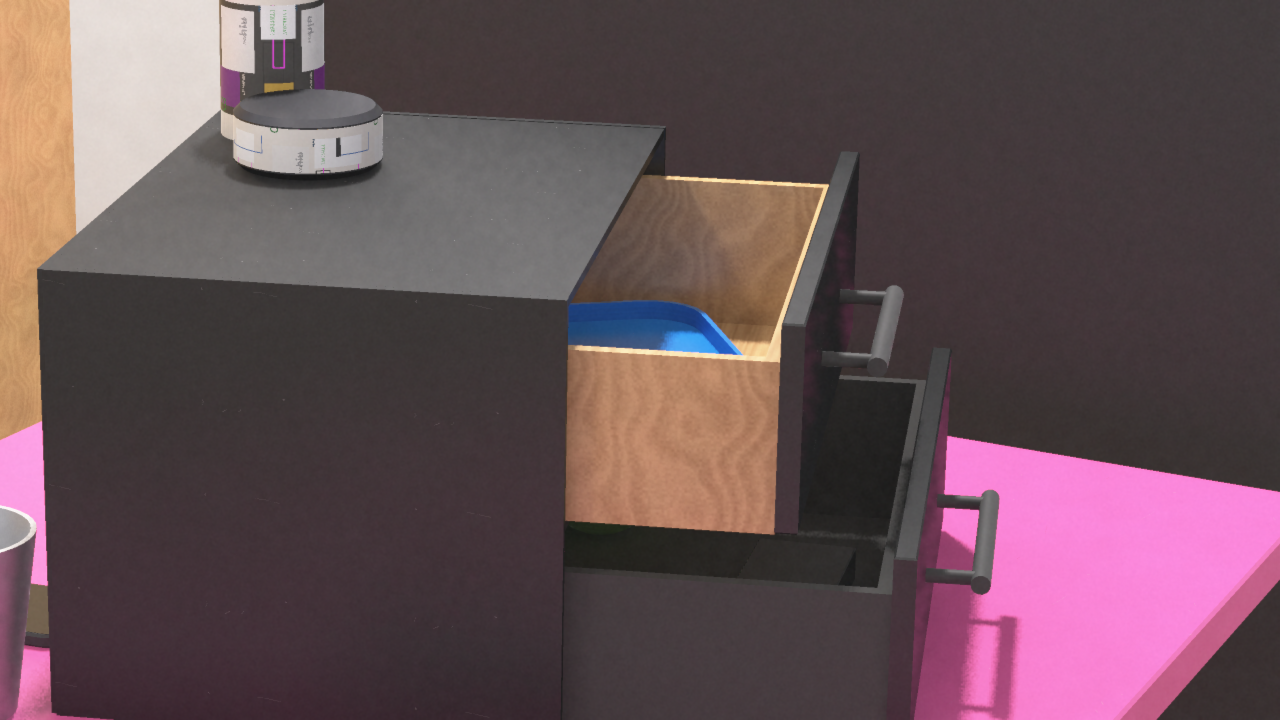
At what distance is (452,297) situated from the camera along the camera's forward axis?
5.467 ft

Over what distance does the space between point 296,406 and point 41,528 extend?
396 millimetres

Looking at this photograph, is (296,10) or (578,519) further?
(296,10)

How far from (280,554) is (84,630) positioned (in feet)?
0.381

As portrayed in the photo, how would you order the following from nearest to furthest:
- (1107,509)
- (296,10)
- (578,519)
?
1. (578,519)
2. (296,10)
3. (1107,509)

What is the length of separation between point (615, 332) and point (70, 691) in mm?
419

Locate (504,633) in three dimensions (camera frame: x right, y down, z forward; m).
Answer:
(-0.069, 0.140, 1.715)

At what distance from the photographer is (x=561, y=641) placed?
1.712m

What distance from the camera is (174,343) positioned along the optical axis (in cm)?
169.4

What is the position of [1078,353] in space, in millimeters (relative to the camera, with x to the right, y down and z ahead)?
(298, -4, 2277)

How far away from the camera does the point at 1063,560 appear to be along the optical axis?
6.621ft

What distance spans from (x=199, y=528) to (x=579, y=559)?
0.322 m

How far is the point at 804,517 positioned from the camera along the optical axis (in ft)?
6.748

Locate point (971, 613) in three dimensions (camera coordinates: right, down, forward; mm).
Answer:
(191, 146, 1932)

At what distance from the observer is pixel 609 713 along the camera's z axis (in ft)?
5.680

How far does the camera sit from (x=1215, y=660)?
7.515 ft

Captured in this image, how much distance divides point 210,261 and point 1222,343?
79.7 cm

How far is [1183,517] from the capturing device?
2096 millimetres

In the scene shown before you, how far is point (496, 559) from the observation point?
1704 mm

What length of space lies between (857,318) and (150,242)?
723mm

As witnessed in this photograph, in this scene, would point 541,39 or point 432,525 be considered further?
point 541,39

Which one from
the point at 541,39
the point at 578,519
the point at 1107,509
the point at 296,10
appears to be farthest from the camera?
the point at 541,39

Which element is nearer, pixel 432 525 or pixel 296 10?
pixel 432 525
